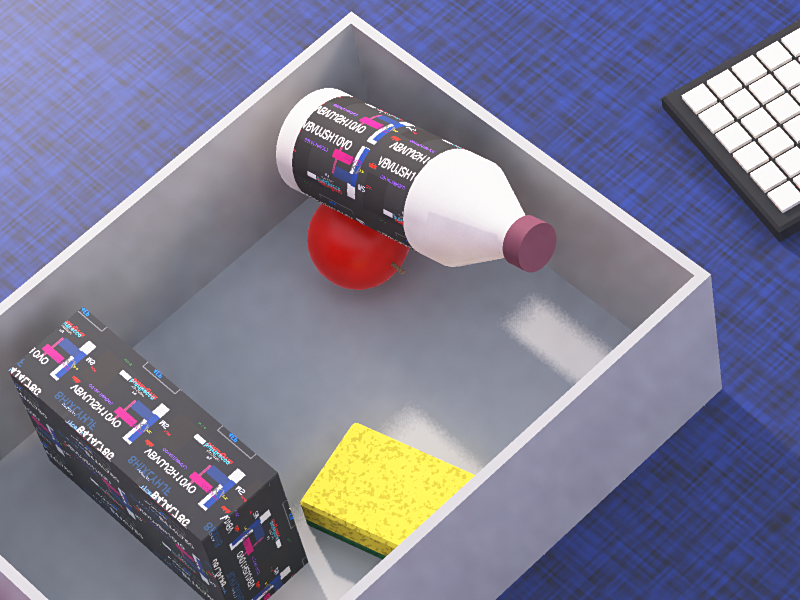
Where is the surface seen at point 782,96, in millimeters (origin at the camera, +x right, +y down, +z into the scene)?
(240, -128, 1959)

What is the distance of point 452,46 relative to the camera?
2041 mm

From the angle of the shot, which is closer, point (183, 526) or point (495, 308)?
point (183, 526)

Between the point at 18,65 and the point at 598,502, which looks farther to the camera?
the point at 18,65

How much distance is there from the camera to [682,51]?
6.602 feet

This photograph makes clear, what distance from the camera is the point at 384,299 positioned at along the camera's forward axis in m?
1.931

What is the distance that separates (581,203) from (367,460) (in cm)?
19.6

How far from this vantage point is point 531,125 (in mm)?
1995

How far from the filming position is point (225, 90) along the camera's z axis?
2.046 meters

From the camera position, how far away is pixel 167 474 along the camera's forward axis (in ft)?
5.768

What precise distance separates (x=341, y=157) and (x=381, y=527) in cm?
21.8

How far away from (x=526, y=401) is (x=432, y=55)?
11.05 inches

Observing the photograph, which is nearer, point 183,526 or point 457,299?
point 183,526

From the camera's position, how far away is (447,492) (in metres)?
1.816

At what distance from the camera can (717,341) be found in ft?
5.979

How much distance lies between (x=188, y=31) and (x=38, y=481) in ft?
1.161

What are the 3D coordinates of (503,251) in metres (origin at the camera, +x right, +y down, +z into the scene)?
(0.059, -0.027, 1.770)

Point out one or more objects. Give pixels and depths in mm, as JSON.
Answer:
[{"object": "box", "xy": [159, 463], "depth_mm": 1763}, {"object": "bottle", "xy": [407, 184], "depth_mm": 1798}]
